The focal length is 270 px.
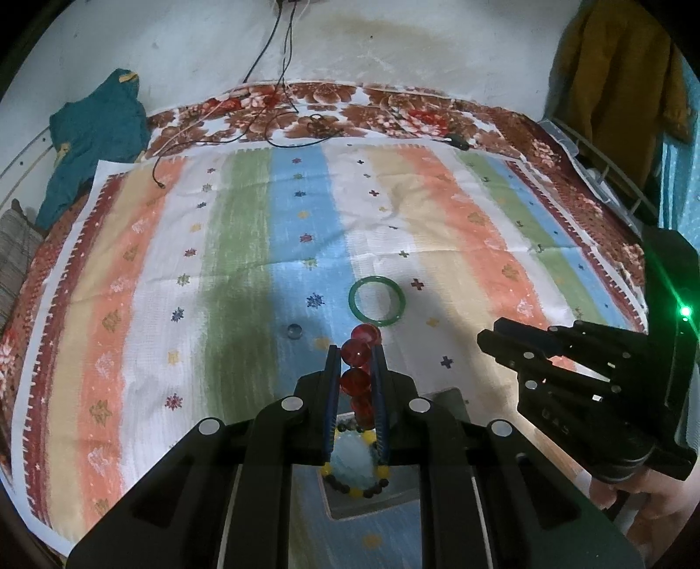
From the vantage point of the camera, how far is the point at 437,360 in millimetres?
313

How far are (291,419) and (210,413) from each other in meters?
0.24

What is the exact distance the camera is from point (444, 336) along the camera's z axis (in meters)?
0.33

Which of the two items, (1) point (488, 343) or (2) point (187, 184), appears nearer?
(1) point (488, 343)

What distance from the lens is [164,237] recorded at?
0.37 meters

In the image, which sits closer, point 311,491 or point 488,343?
point 488,343

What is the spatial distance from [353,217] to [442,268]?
16.8cm

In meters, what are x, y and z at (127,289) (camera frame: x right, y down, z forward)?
(-0.349, 0.001, 0.305)

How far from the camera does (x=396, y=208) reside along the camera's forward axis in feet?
1.54

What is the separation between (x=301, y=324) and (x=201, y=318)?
0.431ft

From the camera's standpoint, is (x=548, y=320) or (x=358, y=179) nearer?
(x=548, y=320)

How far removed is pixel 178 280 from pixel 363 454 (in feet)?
1.09

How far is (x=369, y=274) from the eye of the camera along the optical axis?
37.6 centimetres

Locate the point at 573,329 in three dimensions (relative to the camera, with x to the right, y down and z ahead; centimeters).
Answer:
(15.9, 3.0, 14.7)

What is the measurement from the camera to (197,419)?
229mm

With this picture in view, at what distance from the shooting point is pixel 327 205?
1.506 ft

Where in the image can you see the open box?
(441, 405)

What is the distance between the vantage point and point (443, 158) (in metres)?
0.64
